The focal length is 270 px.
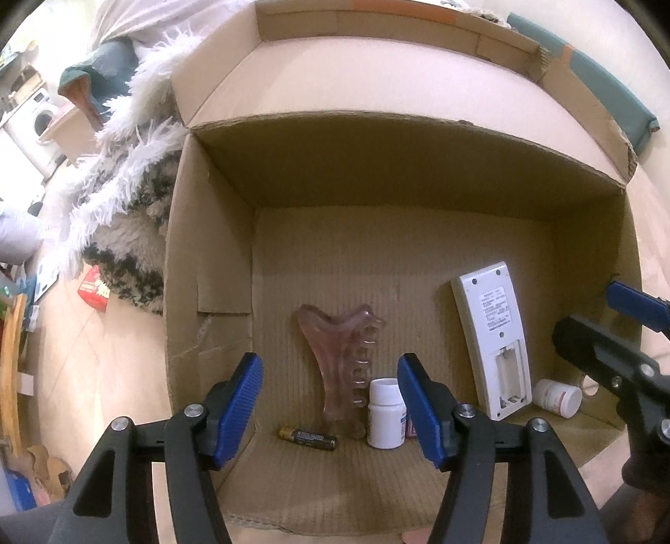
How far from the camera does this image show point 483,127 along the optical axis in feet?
0.318

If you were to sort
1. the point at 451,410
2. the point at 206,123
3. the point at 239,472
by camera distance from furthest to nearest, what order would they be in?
the point at 239,472 → the point at 206,123 → the point at 451,410

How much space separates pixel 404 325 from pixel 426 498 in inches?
4.65

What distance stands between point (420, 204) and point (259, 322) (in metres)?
0.147

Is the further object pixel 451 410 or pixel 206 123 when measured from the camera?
pixel 206 123

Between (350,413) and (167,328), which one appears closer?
(167,328)

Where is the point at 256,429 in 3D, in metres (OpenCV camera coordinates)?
(-0.057, 0.115, 0.168)

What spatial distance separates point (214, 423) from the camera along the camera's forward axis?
2.54 inches

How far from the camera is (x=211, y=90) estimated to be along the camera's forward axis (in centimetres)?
11.2

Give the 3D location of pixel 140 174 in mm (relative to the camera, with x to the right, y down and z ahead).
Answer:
(-142, -74, 151)

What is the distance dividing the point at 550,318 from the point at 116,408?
41.3cm

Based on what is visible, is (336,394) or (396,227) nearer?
(336,394)

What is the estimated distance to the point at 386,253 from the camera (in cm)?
19.3

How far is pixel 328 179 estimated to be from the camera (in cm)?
15.4

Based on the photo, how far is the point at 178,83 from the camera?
8.4 cm

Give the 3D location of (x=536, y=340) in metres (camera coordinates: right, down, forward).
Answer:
(0.177, 0.057, 0.182)

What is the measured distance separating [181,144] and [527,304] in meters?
0.298

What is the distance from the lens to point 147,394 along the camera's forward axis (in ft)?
0.575

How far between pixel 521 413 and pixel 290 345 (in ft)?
0.667

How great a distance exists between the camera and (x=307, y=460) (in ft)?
0.456

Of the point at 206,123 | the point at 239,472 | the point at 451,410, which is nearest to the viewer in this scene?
the point at 451,410

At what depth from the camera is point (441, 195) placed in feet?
0.567

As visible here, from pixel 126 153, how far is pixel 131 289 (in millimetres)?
127
